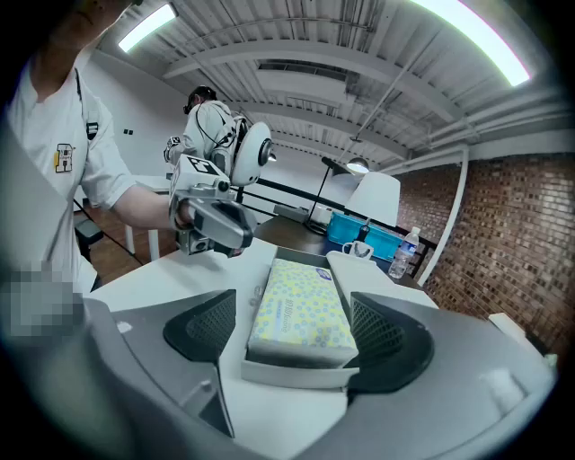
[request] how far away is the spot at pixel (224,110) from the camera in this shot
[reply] 55.7 cm
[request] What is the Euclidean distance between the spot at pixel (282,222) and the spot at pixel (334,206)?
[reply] 90.6 cm
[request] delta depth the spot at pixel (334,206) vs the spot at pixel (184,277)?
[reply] 127.5 cm
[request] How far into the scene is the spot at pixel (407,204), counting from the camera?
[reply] 222.7 cm
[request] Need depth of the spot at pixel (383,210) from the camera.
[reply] 41.8 cm
